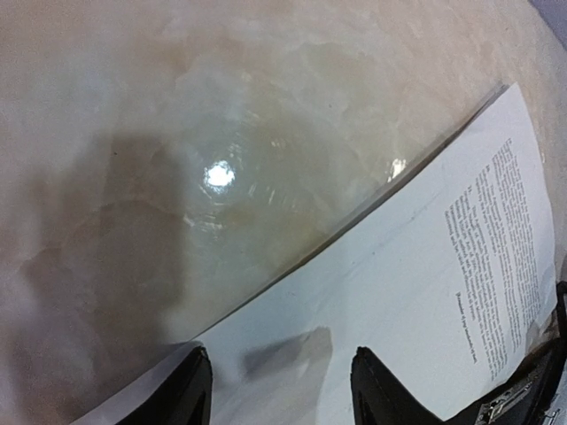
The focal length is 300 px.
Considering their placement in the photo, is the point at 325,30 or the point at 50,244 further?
the point at 325,30

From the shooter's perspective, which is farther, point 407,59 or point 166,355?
point 407,59

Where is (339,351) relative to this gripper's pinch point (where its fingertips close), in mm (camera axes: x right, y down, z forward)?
(24, 5, 19)

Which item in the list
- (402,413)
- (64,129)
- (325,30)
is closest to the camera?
(402,413)

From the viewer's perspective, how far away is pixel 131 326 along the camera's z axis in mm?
85

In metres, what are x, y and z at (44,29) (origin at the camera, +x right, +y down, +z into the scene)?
(-0.081, -0.062, 0.069)

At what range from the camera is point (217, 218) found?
9.4 centimetres

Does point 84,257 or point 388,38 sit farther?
point 388,38

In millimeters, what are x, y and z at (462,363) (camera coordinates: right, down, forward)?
(111, 95, 145)

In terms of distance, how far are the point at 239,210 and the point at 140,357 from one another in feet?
0.202

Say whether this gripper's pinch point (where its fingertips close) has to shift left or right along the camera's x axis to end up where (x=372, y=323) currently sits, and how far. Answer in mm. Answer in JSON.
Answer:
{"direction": "right", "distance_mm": 38}

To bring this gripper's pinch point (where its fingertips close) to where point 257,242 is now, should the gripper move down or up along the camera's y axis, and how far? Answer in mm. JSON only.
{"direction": "up", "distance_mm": 41}

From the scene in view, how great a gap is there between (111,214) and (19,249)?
36mm

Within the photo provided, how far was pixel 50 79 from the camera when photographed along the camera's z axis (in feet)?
0.237

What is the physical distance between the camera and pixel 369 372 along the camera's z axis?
76 millimetres

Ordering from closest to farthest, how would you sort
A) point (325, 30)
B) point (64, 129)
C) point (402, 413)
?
1. point (402, 413)
2. point (64, 129)
3. point (325, 30)

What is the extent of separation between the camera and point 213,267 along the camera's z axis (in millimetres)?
94

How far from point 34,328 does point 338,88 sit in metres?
0.141

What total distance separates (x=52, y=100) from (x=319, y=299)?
11.6 cm

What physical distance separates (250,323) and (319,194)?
5.1 cm

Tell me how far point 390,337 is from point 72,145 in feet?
0.474

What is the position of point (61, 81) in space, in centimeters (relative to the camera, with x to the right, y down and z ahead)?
(-7.1, -4.1, 7.4)

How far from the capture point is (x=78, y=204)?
0.259 ft

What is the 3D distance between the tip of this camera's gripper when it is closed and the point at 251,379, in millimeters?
17

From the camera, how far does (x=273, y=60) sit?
0.098m

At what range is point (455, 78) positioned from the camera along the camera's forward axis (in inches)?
5.16

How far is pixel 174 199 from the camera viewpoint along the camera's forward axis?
8.9 cm
